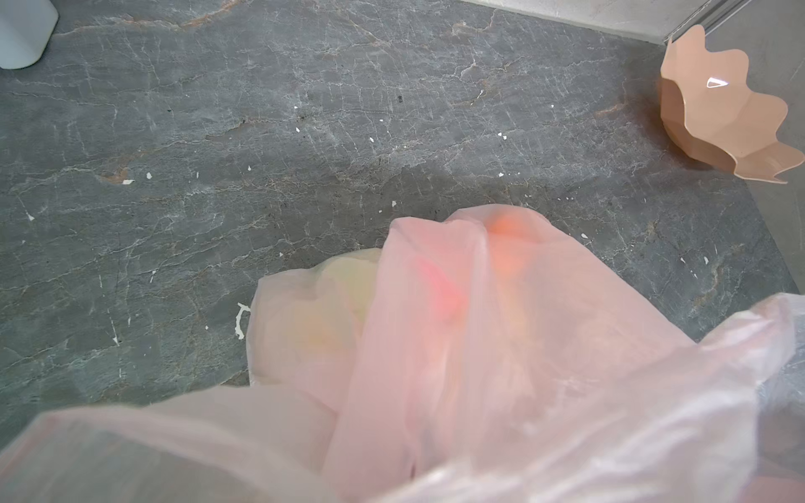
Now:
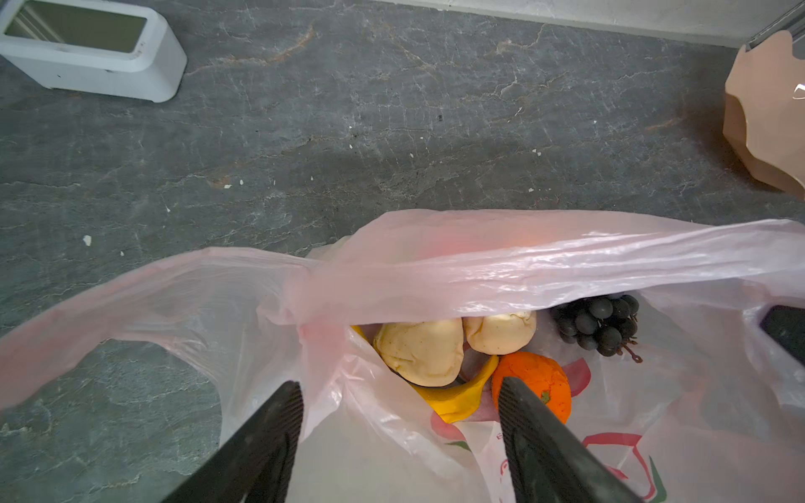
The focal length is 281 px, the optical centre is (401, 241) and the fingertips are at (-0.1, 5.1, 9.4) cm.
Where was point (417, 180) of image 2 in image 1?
[380, 168]
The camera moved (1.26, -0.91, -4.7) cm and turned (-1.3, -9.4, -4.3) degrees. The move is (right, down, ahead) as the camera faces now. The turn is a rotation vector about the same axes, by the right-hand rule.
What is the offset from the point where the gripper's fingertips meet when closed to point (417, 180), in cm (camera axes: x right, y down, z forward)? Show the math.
Same point in image 1: (380, 168)
Lens distortion: small
Without the rotation = (380, 168) rotated by (1.3, 9.4, 4.3) degrees = (432, 161)
Parallax in y = 161 - 180 = -19 px
Pixels from centre = 161 - 241 = -80 px
Depth = (focal length * move down - pixels from centre * move ahead) / parallax = (281 * (-0.91) - (-80) * (-4.7)) / (-19) = (-255.71 - 376) / (-19) = -631.71 / (-19) = 33.2 cm
Right of the camera ≈ 1.8 cm
Down from the camera ≈ -6.7 cm
From the fingertips = (right, down, depth) - fingertips = (1.8, -6.7, 33.2) - (-0.1, 5.1, 9.4) = (1.9, -11.8, 23.8) cm
Between the fingers? no
